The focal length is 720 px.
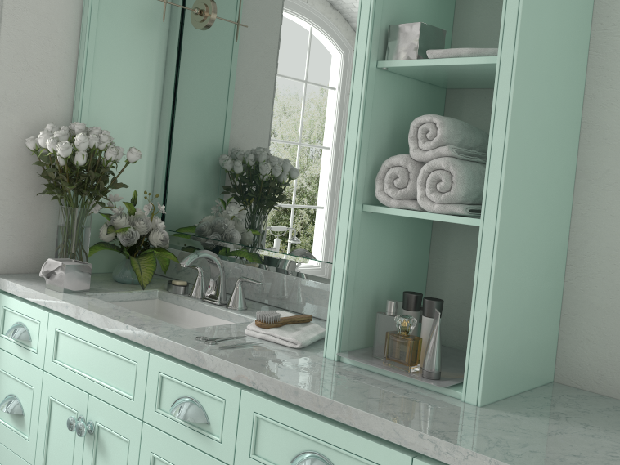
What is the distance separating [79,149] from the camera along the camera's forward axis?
2.72 metres

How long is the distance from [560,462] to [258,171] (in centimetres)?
174

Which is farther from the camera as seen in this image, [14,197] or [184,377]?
[14,197]

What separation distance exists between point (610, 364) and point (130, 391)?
141 cm

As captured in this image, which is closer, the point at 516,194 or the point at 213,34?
the point at 516,194

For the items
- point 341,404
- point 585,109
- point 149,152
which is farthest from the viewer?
point 149,152

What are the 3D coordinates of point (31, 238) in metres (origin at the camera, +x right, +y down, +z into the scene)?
(-1.16, 0.02, 2.99)

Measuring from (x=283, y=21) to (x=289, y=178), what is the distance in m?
0.63

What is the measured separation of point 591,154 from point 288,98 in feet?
3.93

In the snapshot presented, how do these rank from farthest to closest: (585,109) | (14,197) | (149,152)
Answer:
1. (149,152)
2. (14,197)
3. (585,109)

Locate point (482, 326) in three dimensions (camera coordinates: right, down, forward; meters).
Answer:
(0.42, 0.23, 1.80)

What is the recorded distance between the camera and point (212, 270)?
110 inches

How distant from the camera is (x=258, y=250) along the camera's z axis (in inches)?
114

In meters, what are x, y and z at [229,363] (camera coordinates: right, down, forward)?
(-0.22, 0.35, 1.97)

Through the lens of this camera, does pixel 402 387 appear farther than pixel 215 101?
No

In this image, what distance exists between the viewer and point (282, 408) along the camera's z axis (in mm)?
1848

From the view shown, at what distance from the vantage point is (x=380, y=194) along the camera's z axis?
6.69 ft

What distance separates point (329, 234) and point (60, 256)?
107 centimetres

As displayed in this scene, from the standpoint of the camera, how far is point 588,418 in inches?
71.4

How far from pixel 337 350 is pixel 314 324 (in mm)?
310

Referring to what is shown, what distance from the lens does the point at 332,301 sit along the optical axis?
2109 millimetres

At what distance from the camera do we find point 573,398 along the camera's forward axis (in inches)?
78.2

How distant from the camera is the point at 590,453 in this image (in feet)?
5.14
